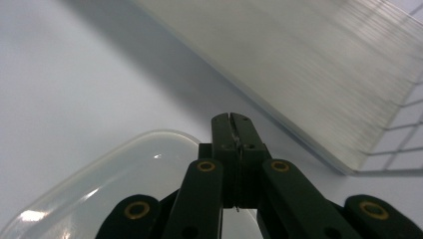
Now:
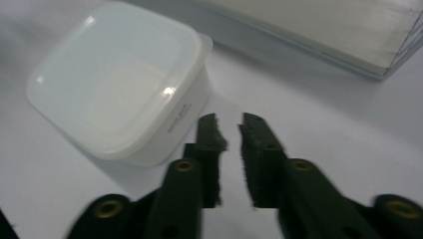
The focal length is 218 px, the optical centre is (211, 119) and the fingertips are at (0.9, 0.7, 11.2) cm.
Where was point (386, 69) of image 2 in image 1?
[355, 171]
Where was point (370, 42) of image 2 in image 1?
[345, 133]
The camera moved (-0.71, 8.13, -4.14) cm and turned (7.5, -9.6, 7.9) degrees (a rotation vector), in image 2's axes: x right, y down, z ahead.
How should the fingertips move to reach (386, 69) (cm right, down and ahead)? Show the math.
In image 1: (355, 171)
Lens distortion: small
With the camera's turn undone = (355, 171) rotated by (-7.5, 9.6, -7.9) degrees = (431, 185)
Parallax in y = 185 - 69 = 116 px
Pixels from centre = 185 - 119 = 66 px
Depth = (focal length × move down - pixels from centre × move ahead) / parallax = (218 × 8.13 - 66 × (-4.14)) / 116 = (1772.34 - (-273.24)) / 116 = 2045.58 / 116 = 17.6 cm
Right of the camera ≈ 14.4 cm
Down from the camera ≈ -4.1 cm
From the fingertips = (right, down, depth) - fingertips = (14.4, -4.1, 17.6) - (0.9, 0.7, 11.2) = (13.5, -4.8, 6.4) cm
If I closed now, would that point be between the fingertips? no
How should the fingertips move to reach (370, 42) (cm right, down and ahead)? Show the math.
In image 1: (345, 133)
Lens distortion: small
With the camera's turn undone = (345, 133) rotated by (-7.5, 9.6, -7.9) degrees = (407, 142)
Parallax in y = 142 - 42 = 100 px
Pixels from centre = 142 - 119 = 23 px
Depth = (focal length × move down - pixels from centre × move ahead) / parallax = (218 × 8.13 - 23 × (-4.14)) / 100 = (1772.34 - (-95.22)) / 100 = 1867.56 / 100 = 18.7 cm
Right of the camera ≈ 13.9 cm
Down from the camera ≈ -6.7 cm
From the fingertips = (right, down, depth) - fingertips = (13.9, -6.7, 18.7) - (0.9, 0.7, 11.2) = (13.0, -7.4, 7.5) cm
If I closed now, would that point be between the fingertips? no
